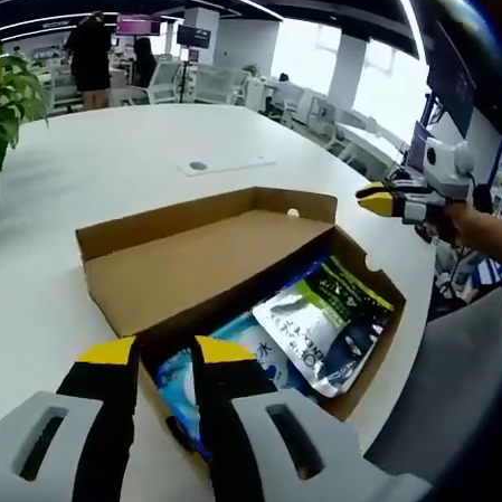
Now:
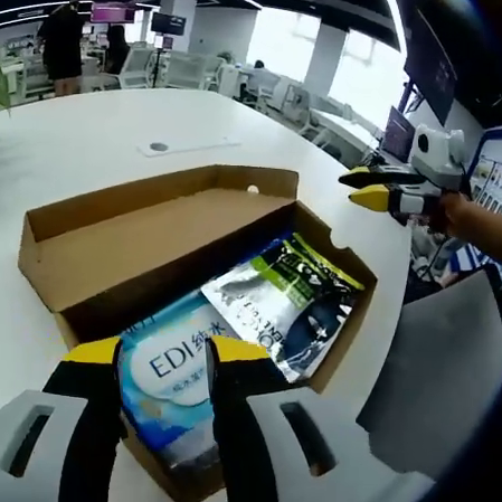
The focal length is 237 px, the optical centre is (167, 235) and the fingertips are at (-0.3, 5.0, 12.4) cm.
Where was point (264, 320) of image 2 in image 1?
[308, 340]
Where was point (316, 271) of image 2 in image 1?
[352, 293]
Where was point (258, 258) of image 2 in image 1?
[302, 282]
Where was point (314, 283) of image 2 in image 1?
[351, 305]
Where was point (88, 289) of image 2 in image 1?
[152, 312]
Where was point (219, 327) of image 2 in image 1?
[267, 346]
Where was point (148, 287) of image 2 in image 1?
[205, 310]
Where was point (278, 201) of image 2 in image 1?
[318, 226]
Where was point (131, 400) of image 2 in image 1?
[185, 416]
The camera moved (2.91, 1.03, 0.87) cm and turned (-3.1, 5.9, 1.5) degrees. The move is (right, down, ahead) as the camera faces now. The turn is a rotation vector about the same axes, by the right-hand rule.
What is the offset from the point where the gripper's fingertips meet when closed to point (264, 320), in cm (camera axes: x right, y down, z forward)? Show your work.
In image 1: (308, 340)
Lens distortion: too large to triangulate
Estimated depth ≈ 18.1 cm
Right of the camera ≈ 8.4 cm
Down from the camera ≈ 7.3 cm
Offset = (right, down, depth) - fingertips = (8.4, 7.3, 18.1) - (-0.3, 5.0, 12.4) = (8.7, 2.3, 5.7) cm
Between the fingers? no
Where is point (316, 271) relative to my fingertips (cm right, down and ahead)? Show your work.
In image 1: (352, 293)
Lens distortion: too large to triangulate
Estimated depth ≈ 22.4 cm
Right of the camera ≈ 16.7 cm
Down from the camera ≈ 4.0 cm
Offset = (right, down, depth) - fingertips = (16.7, 4.0, 22.4) - (-0.3, 5.0, 12.4) = (17.0, -1.0, 10.0) cm
Between the fingers? no
